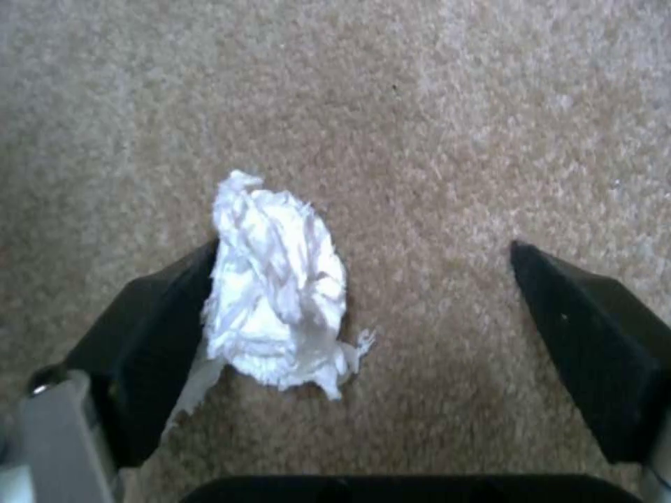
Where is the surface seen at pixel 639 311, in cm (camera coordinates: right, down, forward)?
(7.0, 1.0, 7.8)

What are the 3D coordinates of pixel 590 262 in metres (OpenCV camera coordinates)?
(0.088, 0.003, 0.116)

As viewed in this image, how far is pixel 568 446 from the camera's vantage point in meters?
0.11

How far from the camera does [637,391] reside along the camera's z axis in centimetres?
7.0

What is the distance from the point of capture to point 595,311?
8.0 centimetres

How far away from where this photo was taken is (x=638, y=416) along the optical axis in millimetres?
70

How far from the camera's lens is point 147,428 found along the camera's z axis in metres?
0.08

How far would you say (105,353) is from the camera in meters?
0.07

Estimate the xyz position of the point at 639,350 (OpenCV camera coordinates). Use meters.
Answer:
(0.063, 0.015, 0.070)

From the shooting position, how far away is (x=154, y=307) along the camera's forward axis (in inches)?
3.21

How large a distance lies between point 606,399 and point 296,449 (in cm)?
8.1

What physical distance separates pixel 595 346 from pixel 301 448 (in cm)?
8.0

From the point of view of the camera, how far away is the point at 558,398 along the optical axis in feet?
0.35

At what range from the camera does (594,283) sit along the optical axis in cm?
8.6
